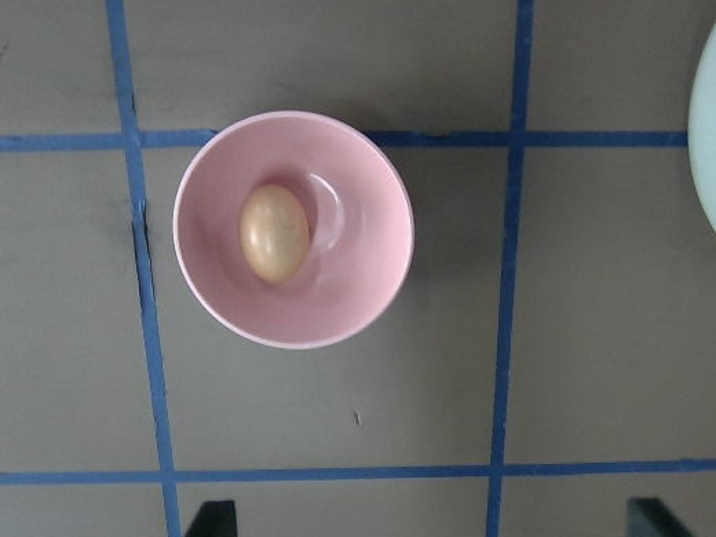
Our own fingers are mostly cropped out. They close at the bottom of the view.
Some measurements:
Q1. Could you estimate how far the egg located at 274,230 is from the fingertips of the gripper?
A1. about 24.2 cm

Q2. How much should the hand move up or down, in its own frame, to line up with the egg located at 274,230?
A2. up: 6.6 cm

